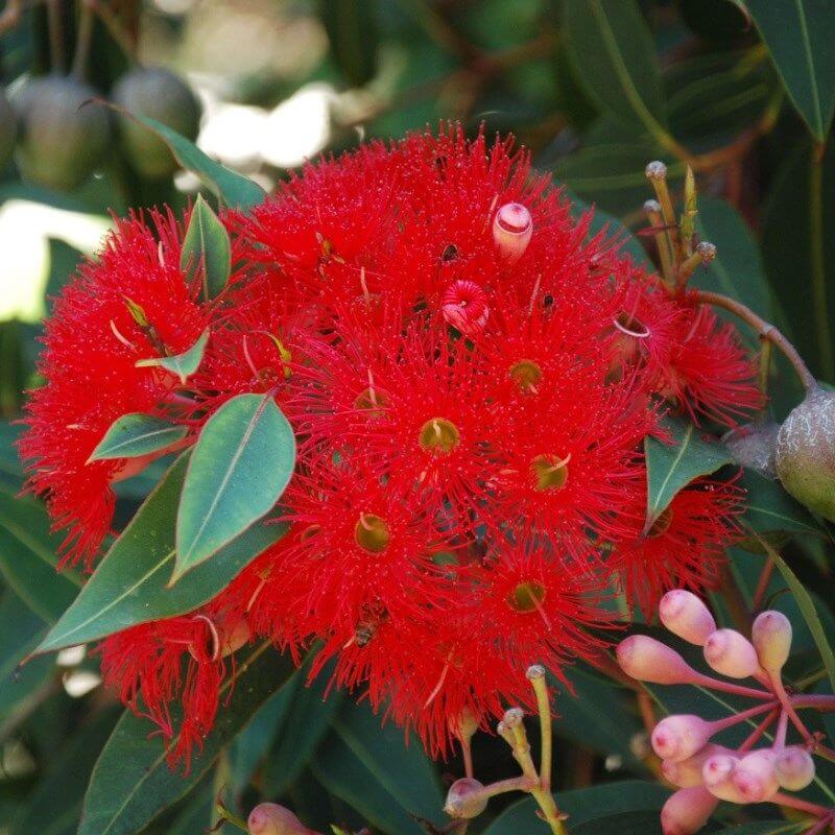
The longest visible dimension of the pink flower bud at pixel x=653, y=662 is 16 mm.
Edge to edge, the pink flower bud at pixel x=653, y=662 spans 8 mm.
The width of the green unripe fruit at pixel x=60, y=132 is 26 mm.
